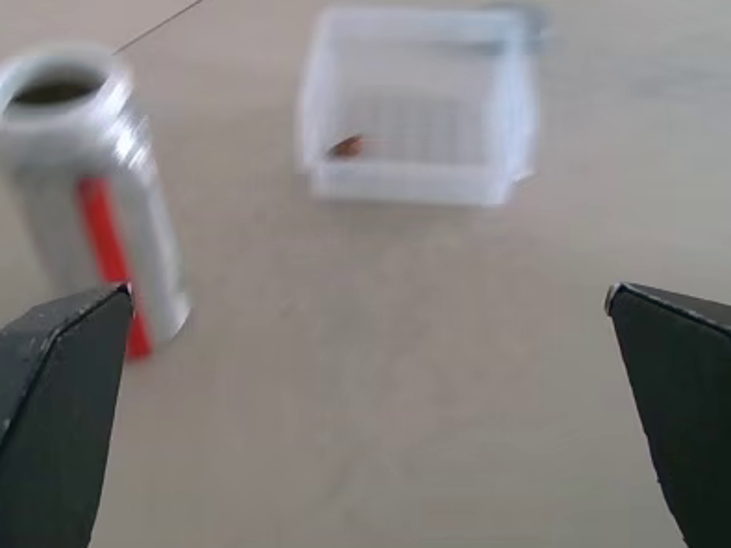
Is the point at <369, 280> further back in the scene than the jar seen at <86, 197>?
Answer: yes
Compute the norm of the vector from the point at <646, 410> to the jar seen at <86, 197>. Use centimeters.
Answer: approx 17.4cm
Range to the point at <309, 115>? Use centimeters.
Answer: Maybe 31.6cm.
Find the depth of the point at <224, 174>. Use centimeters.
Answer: 33.4cm from the camera.
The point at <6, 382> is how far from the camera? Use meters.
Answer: 0.067m or so.
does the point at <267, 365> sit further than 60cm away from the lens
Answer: no
